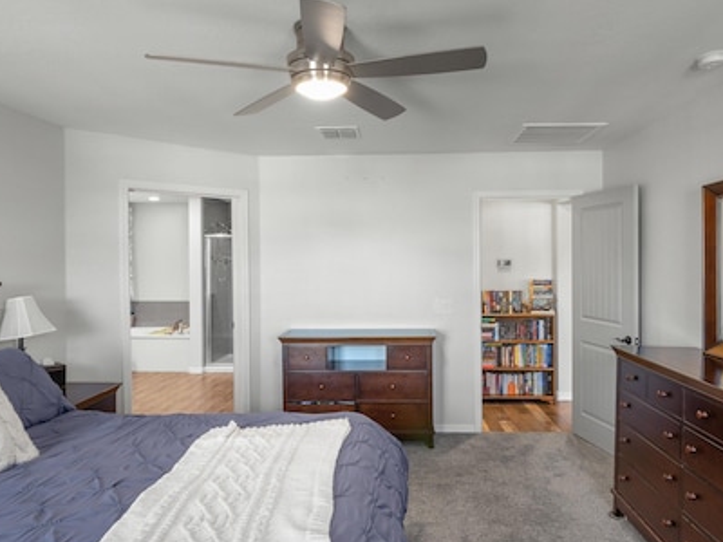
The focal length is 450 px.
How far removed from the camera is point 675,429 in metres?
2.05

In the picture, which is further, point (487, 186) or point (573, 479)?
point (487, 186)

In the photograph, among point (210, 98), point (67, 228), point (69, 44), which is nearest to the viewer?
point (69, 44)

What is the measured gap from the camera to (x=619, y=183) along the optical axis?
3671 mm

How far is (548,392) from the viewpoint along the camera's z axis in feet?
15.9

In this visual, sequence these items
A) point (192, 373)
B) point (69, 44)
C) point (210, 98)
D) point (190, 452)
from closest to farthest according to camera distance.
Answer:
point (190, 452), point (69, 44), point (210, 98), point (192, 373)

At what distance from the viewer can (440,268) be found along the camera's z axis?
13.4 ft

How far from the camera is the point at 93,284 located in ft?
11.6

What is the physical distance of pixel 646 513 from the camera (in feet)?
7.46

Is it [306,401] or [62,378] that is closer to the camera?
[62,378]

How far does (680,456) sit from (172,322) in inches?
250

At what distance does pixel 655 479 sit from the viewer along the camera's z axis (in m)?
2.21

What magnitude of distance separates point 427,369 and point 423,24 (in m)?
2.51

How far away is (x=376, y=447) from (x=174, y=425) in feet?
3.30

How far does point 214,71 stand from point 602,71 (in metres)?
2.05

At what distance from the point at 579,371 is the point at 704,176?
186 centimetres

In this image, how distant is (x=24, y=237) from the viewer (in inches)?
124

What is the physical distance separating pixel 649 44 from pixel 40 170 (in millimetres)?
3804

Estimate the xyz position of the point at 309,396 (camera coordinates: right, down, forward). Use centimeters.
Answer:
(-41, 103, 366)

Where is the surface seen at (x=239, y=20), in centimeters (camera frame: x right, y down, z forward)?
(-51, -105, 195)

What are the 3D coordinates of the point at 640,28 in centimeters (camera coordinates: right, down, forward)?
(122, -105, 196)

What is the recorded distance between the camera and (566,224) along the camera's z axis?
16.1 feet

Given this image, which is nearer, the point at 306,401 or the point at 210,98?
the point at 210,98
